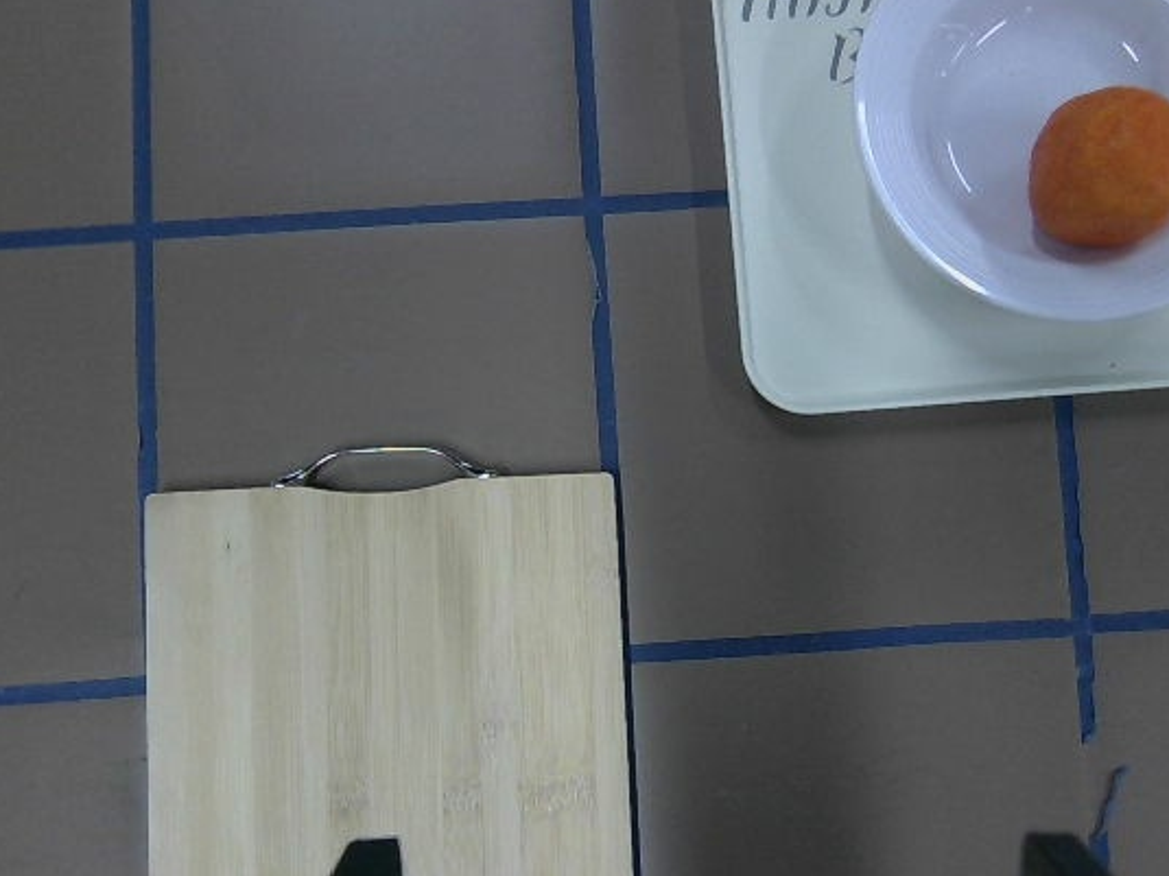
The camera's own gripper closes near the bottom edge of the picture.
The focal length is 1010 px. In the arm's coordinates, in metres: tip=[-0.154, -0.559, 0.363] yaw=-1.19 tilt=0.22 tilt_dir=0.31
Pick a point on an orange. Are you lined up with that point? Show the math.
Orange: at (1111, 156)
Spot straight below the gripper: (646, 688)
Error right in the image ≈ 0.220 m
Error up in the image ≈ 0.246 m
Image right, in the arm's axes = (cos(yaw), sin(yaw)) = (cos(-1.19), sin(-1.19)) = (0.372, -0.928)
Image up, in the arm's axes = (-sin(yaw), cos(yaw)) = (0.928, 0.372)
Move = error right * image right + error up * image up = 0.220 * (0.372, -0.928) + 0.246 * (0.928, 0.372) = (0.310, -0.113) m
New position = tip + move = (-0.154, -0.559) + (0.310, -0.113) = (0.156, -0.672) m
Distance to move = sqrt(0.310^2 + (-0.113)^2) = 0.330 m
Lined up (within 0.02 m)? 0.330 >= 0.02, so no
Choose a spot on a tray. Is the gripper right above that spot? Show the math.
Tray: at (848, 322)
Spot straight below the gripper: (646, 688)
Error right in the image ≈ 0.110 m
Error up in the image ≈ 0.189 m
Image right, in the arm's axes = (cos(yaw), sin(yaw)) = (cos(-1.19), sin(-1.19)) = (0.372, -0.928)
Image up, in the arm's axes = (-sin(yaw), cos(yaw)) = (0.928, 0.372)
Move = error right * image right + error up * image up = 0.110 * (0.372, -0.928) + 0.189 * (0.928, 0.372) = (0.216, -0.032) m
New position = tip + move = (-0.154, -0.559) + (0.216, -0.032) = (0.062, -0.591) m
Distance to move = sqrt(0.216^2 + (-0.032)^2) = 0.218 m
Lined up (within 0.02 m)? 0.218 >= 0.02, so no
